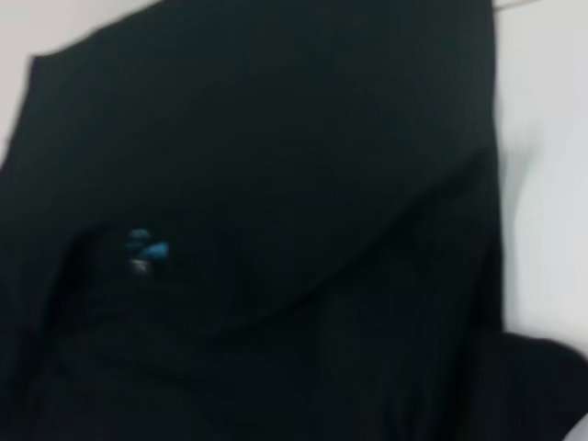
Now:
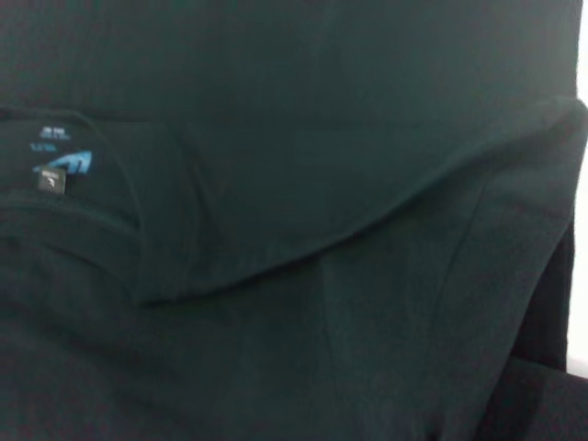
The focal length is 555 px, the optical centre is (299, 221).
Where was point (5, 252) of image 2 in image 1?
[135, 324]
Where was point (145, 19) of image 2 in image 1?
[208, 139]
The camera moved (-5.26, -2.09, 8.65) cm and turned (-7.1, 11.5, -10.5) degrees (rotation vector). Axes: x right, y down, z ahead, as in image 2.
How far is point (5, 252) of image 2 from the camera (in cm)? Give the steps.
In image 1: (135, 324)
Lens distortion: small
With the camera's turn undone = (135, 324) rotated by (7.1, -11.5, 10.5) degrees = (-4, 216)
Parallax in y = 216 - 252 = -36 px
Pixels from centre = 216 - 221 = -5 px
Depth = (focal length * move down - pixels from centre * move ahead) / parallax = (555 * (-2.09) - (-5) * 8.65) / (-36) = (-1159.95 - (-43.25)) / (-36) = -1116.7 / (-36) = 31.0 cm
